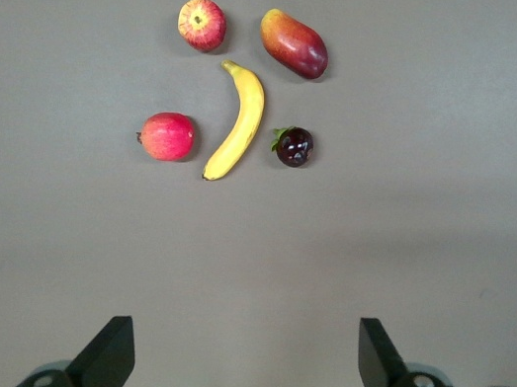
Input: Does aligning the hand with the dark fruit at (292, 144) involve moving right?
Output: yes
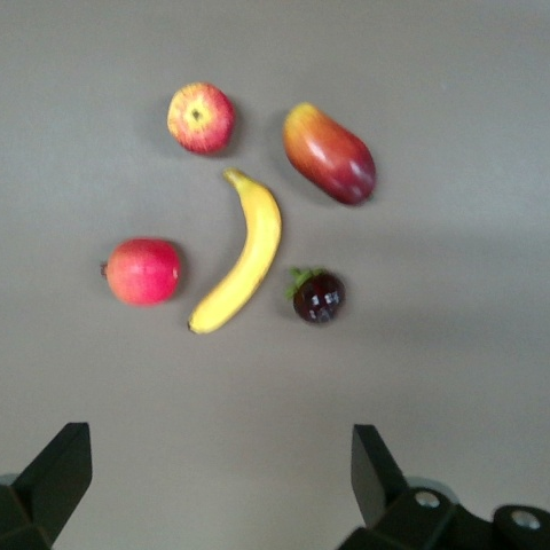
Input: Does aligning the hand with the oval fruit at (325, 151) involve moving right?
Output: yes
